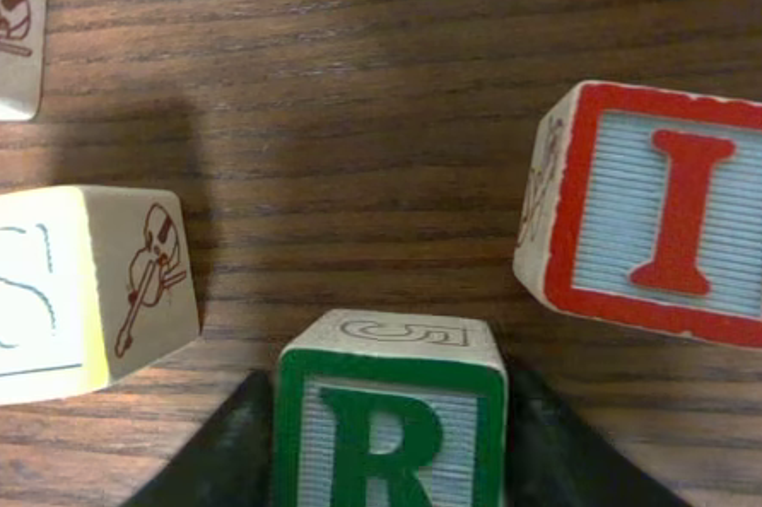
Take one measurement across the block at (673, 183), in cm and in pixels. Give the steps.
Physical span: about 2.9 cm
Endpoints: (647, 328), (689, 94)
Span in the image = sqrt((689 - 647)^2 + (328 - 94)^2) = 238 px
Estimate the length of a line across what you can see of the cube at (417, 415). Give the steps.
Physical span: about 3.0 cm
Endpoints: (275, 415), (504, 415)
Span in the image = 504 - 275 = 229 px
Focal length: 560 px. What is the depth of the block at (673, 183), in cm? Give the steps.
Depth = focal length * physical span / span in the image = 560 * 2.9 / 238 = 6.8 cm
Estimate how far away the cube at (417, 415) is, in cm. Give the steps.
Depth = focal length * physical span / span in the image = 560 * 3.0 / 229 = 7.3 cm
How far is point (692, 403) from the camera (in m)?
0.095
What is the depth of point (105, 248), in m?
0.081
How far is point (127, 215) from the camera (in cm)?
8.7
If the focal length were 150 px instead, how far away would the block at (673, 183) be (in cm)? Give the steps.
Depth = focal length * physical span / span in the image = 150 * 2.9 / 238 = 1.8 cm
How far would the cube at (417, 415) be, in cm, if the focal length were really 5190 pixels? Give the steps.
Depth = focal length * physical span / span in the image = 5190 * 3.0 / 229 = 68.0 cm
